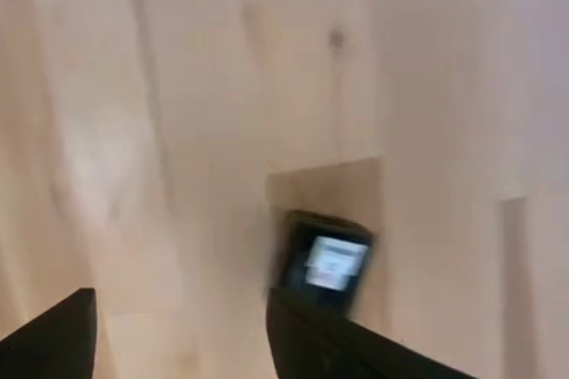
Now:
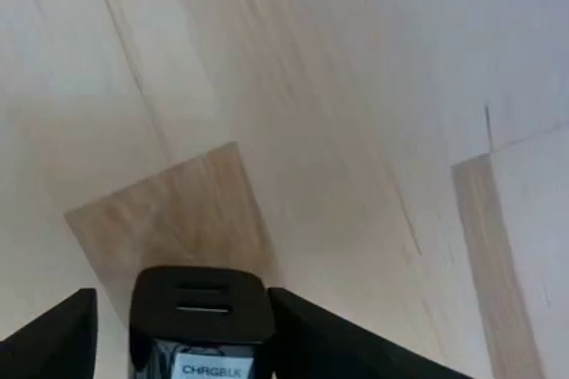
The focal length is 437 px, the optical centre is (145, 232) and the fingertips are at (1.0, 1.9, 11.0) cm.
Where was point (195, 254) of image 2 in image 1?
[339, 214]
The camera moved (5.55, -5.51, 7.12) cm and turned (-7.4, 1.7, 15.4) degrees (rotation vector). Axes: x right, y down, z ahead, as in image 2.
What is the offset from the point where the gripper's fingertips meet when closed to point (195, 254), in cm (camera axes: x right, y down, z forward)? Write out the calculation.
Match in image 1: (339, 214)
Lens distortion: small
With the camera's turn undone = (339, 214) rotated by (7.4, -1.7, -15.4) degrees = (308, 108)
Shift in y = 108 − 254 = -146 px
Pixels from centre = 108 − 232 = -124 px
Depth = (focal length × move down − pixels from centre × move ahead) / shift = (437 × (-5.51) − (-124) × 7.12) / (-146) = (-2407.87 − (-882.88)) / (-146) = -1524.99 / (-146) = 10.4 cm
Right of the camera = (x − centre x) × depth / focal length = (195 − 145) × 10.4 / 437 = 1.2 cm
Down from the camera = (y − centre y) × depth / focal length = (254 − 232) × 10.4 / 437 = 0.5 cm
Offset = (right, down, depth) − fingertips = (1.2, 0.5, 10.4) − (1.0, 1.9, 11.0) = (0.2, -1.4, -0.6) cm
If I closed now, would that point be between the fingertips? maybe
